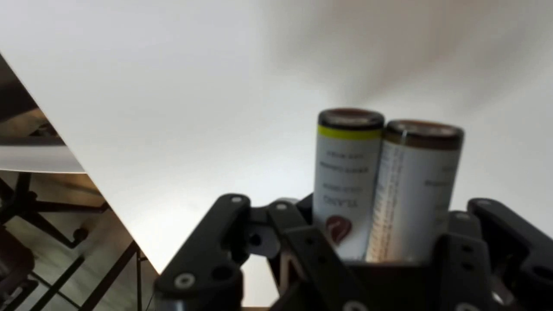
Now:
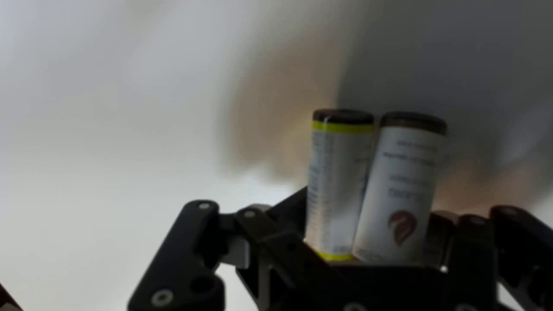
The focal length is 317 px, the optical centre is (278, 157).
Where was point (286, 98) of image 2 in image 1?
[411, 26]
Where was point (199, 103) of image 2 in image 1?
[328, 25]
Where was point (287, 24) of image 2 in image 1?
out of view
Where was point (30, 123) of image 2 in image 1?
[155, 33]
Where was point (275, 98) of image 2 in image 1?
[401, 26]
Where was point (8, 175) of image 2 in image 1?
[122, 81]
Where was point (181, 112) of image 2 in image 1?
[308, 33]
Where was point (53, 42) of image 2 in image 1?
out of view
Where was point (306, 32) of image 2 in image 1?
out of view
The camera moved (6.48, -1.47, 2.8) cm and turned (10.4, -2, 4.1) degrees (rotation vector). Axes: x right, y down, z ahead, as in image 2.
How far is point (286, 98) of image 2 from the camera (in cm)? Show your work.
In image 1: (411, 26)
Lens distortion: small
Without the rotation = (411, 26) rotated by (-10.4, 2, -4.1) degrees = (409, 79)
Disparity in x = 409 − 286 = 123 px
Pixels from centre = 409 − 278 = 131 px
Depth = (focal length × move right − pixels from centre × move ahead) ÷ disparity = (317 × 6.48 − 131 × 2.8) ÷ 123 = (2054.16 − 366.8) ÷ 123 = 1687.36 ÷ 123 = 13.7 cm
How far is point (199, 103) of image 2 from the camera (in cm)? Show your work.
In image 1: (328, 25)
Lens distortion: small
Without the rotation = (328, 25) rotated by (-10.4, 2, -4.1) degrees = (329, 84)
Disparity in x = 329 − 199 = 130 px
Pixels from centre = 329 − 278 = 51 px
Depth = (focal length × move right − pixels from centre × move ahead) ÷ disparity = (317 × 6.48 − 51 × 2.8) ÷ 130 = (2054.16 − 142.8) ÷ 130 = 1911.36 ÷ 130 = 14.7 cm
